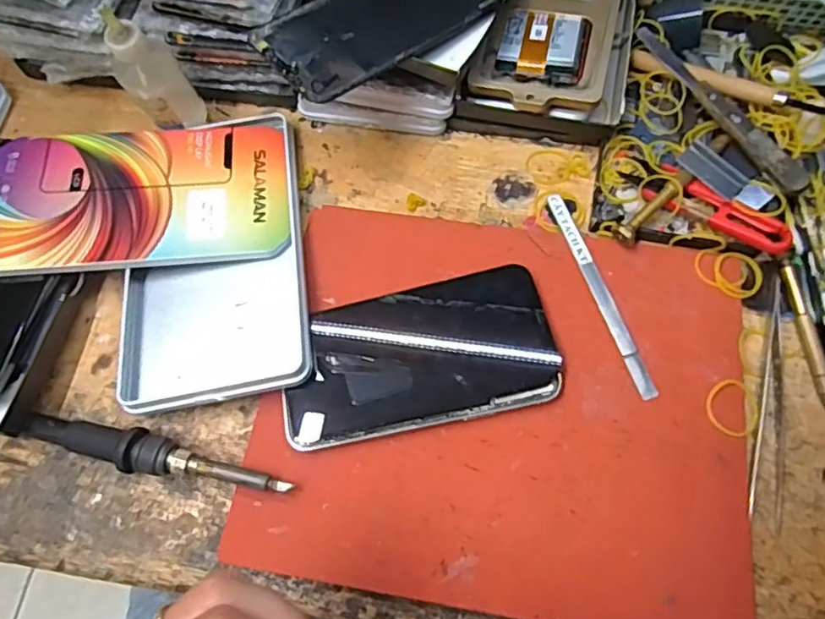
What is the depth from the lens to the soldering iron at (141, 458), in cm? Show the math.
Edge pixels: (21, 432), (294, 488)
True span across the line of sight ≈ 14.3 cm
Span in the image = √((294 − 21)² + (488 − 432)²) = 279 px
Focal length ≈ 630 px
Depth = focal length × true span ÷ span in the image = 630 × 14.3 ÷ 279 = 32.3 cm
